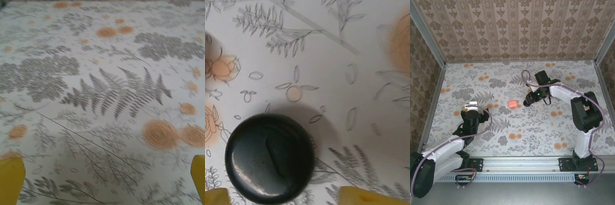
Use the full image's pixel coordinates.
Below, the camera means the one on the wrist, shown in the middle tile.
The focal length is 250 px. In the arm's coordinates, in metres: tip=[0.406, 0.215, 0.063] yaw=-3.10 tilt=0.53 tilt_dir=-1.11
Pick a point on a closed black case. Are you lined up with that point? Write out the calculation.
Closed black case: pixel (269, 159)
Where the gripper would land: (298, 177)
Error right in the picture: about -0.015 m
Error up in the picture: about 0.009 m
Picture right, in the arm's axes = (cos(yaw), sin(yaw)) = (cos(-3.10), sin(-3.10)) = (-0.999, -0.042)
Picture up, in the arm's axes = (-sin(yaw), cos(yaw)) = (0.042, -0.999)
Move = error right * picture right + error up * picture up = -0.015 * (-0.999, -0.042) + 0.009 * (0.042, -0.999) = (0.015, -0.008) m
Target = tip + move = (0.406, 0.215) + (0.015, -0.008) = (0.421, 0.207) m
Length of the move = sqrt(0.015^2 + (-0.008)^2) = 0.017 m
Lined up (within 0.02 m)? 0.017 < 0.02, so yes
